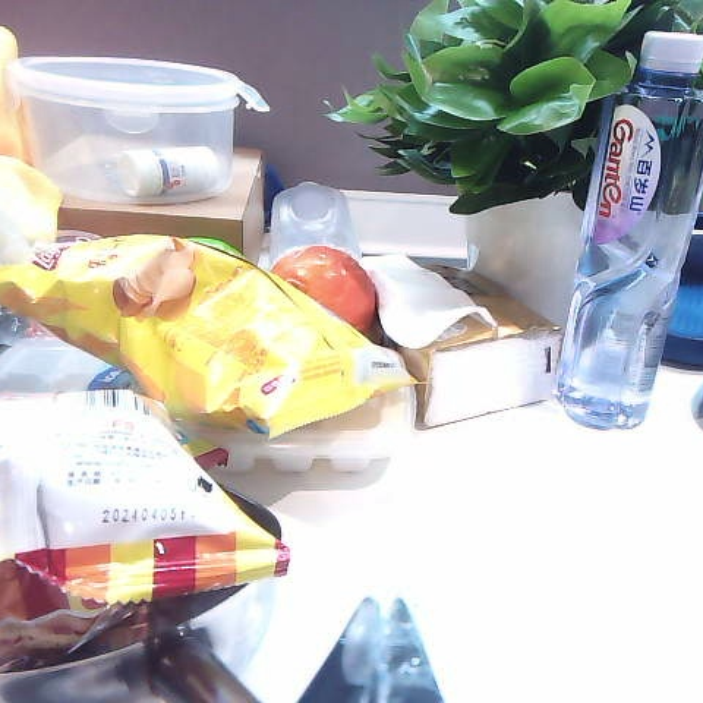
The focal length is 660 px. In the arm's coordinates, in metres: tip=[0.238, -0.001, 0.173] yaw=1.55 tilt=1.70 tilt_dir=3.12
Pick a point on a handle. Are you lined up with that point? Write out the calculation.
Handle: at (188, 674)
Where the gripper would land, going straight down: below the picture
Error right in the picture ≈ -0.067 m
Error up in the picture ≈ 0.069 m
Picture right, in the arm's axes = (cos(yaw), sin(yaw)) = (cos(1.55), sin(1.55)) = (0.021, 1.000)
Picture up, in the arm's axes = (-sin(yaw), cos(yaw)) = (-1.000, 0.021)
Move = error right × picture right + error up × picture up = -0.067 × (0.021, 1.000) + 0.069 × (-1.000, 0.021) = (-0.070, -0.066) m
New position = tip + move = (0.238, -0.001) + (-0.070, -0.066) = (0.168, -0.067) m
Distance to move = √((-0.070)² + (-0.066)²) = 0.096 m
Lined up (within 0.02 m)? 0.096 ≥ 0.02, so no
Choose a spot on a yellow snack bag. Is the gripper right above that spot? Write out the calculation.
Yellow snack bag: at (220, 340)
Where the gripper would land, going straight down: below the picture
Error right in the picture ≈ -0.098 m
Error up in the picture ≈ 0.211 m
Picture right, in the arm's axes = (cos(yaw), sin(yaw)) = (cos(1.55), sin(1.55)) = (0.021, 1.000)
Picture up, in the arm's axes = (-sin(yaw), cos(yaw)) = (-1.000, 0.021)
Move = error right × picture right + error up × picture up = -0.098 × (0.021, 1.000) + 0.211 × (-1.000, 0.021) = (-0.213, -0.094) m
New position = tip + move = (0.238, -0.001) + (-0.213, -0.094) = (0.025, -0.095) m
Distance to move = √((-0.213)² + (-0.094)²) = 0.233 m
Lined up (within 0.02 m)? 0.233 ≥ 0.02, so no
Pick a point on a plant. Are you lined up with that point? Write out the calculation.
Plant: at (489, 109)
Where the gripper would land, going straight down: below the picture
Error right in the picture ≈ 0.028 m
Error up in the picture ≈ 0.322 m
Picture right, in the arm's axes = (cos(yaw), sin(yaw)) = (cos(1.55), sin(1.55)) = (0.021, 1.000)
Picture up, in the arm's axes = (-sin(yaw), cos(yaw)) = (-1.000, 0.021)
Move = error right × picture right + error up × picture up = 0.028 × (0.021, 1.000) + 0.322 × (-1.000, 0.021) = (-0.321, 0.035) m
New position = tip + move = (0.238, -0.001) + (-0.321, 0.035) = (-0.083, 0.034) m
Distance to move = √((-0.321)² + 0.035²) = 0.323 m
Lined up (within 0.02 m)? 0.323 ≥ 0.02, so no
